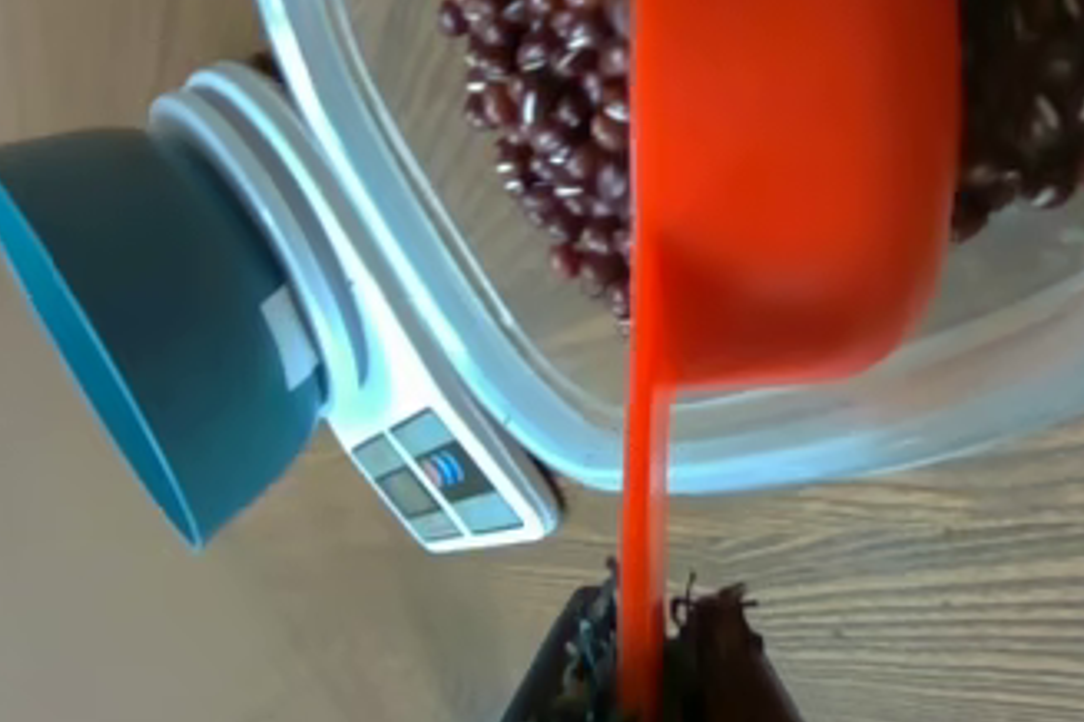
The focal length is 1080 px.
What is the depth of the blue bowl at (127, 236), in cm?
37.4
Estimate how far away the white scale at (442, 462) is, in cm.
40.9
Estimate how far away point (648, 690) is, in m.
0.074
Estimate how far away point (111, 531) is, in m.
1.058
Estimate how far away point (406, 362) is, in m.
0.385
